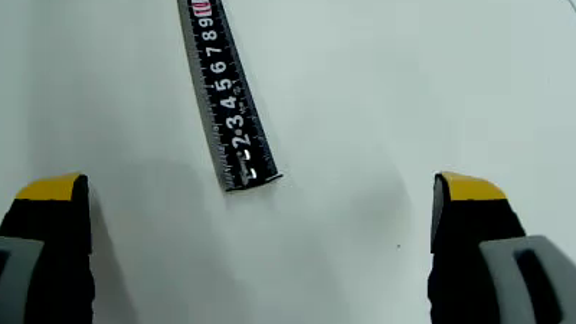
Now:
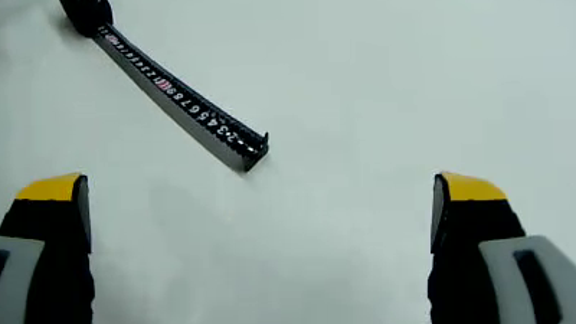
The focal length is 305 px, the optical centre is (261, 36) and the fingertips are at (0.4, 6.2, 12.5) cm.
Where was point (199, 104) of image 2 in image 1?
[228, 62]
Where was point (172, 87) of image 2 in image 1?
[210, 16]
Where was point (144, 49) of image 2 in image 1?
out of view
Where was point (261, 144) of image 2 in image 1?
[267, 170]
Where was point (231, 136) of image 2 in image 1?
[240, 137]
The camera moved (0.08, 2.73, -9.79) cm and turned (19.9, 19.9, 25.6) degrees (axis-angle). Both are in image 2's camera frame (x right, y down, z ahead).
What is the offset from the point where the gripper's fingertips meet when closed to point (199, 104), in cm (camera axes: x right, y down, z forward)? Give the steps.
In image 1: (228, 62)
Lens distortion: small
With the camera's turn undone = (228, 62) rotated by (-19.9, -19.9, -25.6) degrees = (150, 225)
Disparity in y = 225 - 104 = 121 px
Pixels from centre = 225 - 36 = 189 px
Depth = (focal length · move down - pixels from centre · move ahead) / disparity = (305 · 2.73 - 189 · (-9.79)) / 121 = (832.65 - (-1850.31)) / 121 = 2682.96 / 121 = 22.2 cm
Right of the camera ≈ -4.6 cm
Down from the camera ≈ 5.1 cm
Offset = (right, down, depth) - fingertips = (-4.6, 5.1, 22.2) - (0.4, 6.2, 12.5) = (-5.0, -1.1, 9.7) cm
Between the fingers? no
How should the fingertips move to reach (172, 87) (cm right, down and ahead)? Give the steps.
In image 1: (210, 16)
Lens distortion: small
With the camera's turn undone = (210, 16) rotated by (-19.9, -19.9, -25.6) degrees = (107, 183)
Disparity in y = 183 - 87 = 96 px
Pixels from centre = 183 - 36 = 147 px
Depth = (focal length · move down - pixels from centre · move ahead) / disparity = (305 · 2.73 - 147 · (-9.79)) / 96 = (832.65 - (-1439.13)) / 96 = 2271.78 / 96 = 23.7 cm
Right of the camera ≈ -7.2 cm
Down from the camera ≈ 4.1 cm
Offset = (right, down, depth) - fingertips = (-7.2, 4.1, 23.7) - (0.4, 6.2, 12.5) = (-7.6, -2.1, 11.2) cm
Between the fingers? no
